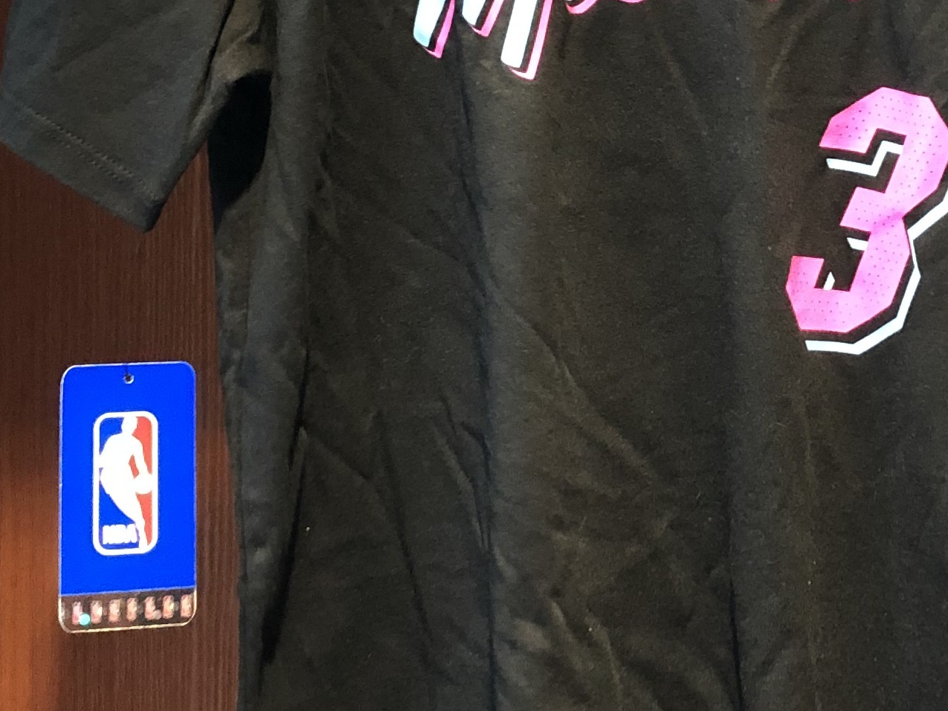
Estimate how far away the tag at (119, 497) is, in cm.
94.0
